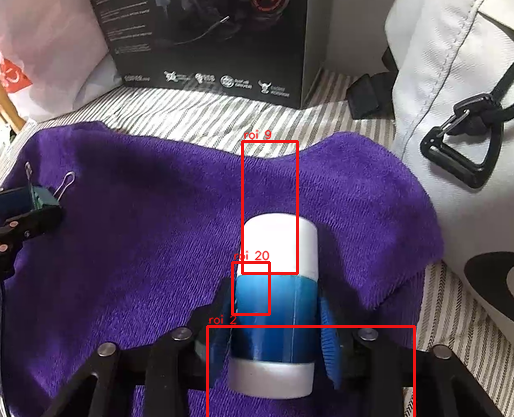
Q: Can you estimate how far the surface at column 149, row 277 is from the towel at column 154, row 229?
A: ~3.0 centimetres.
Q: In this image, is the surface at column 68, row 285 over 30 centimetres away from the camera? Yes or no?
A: No.
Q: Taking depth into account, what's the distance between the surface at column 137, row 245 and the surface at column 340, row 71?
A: ~24.9 centimetres.
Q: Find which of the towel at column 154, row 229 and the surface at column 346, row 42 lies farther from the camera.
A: The surface at column 346, row 42.
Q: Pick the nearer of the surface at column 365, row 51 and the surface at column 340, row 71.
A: The surface at column 365, row 51.
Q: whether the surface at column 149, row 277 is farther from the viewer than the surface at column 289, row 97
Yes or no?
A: No.
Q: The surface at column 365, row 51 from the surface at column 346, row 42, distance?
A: ~2.1 centimetres.
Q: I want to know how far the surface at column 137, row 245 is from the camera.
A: ~14.2 centimetres.
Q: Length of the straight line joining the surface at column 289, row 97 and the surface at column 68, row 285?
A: ~21.8 centimetres.
